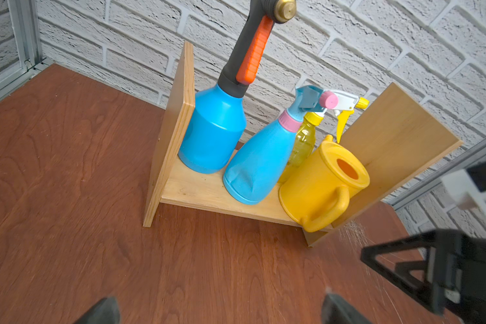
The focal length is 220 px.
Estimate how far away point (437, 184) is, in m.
0.72
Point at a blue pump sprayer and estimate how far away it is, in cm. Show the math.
Position in the image: (256, 166)
Endpoints: (235, 198), (313, 86)
Size in the image = sqrt((313 - 235)^2 + (198 - 86)^2) = 136 px
Physical size ≈ 18.9 cm
Distance = focal length * physical size / size in the image = 220 * 18.9 / 136 = 30.6 cm
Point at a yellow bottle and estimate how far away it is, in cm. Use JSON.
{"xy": [305, 135], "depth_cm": 37.9}
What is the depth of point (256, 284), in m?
0.38
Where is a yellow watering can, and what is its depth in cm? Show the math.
Position in the image: (316, 193)
Endpoints: (300, 166), (346, 208)
Size in the image = sqrt((346 - 300)^2 + (208 - 166)^2) = 62 px
Physical size ≈ 9.4 cm
Distance = focal length * physical size / size in the image = 220 * 9.4 / 62 = 33.4 cm
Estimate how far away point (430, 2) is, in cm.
43.2
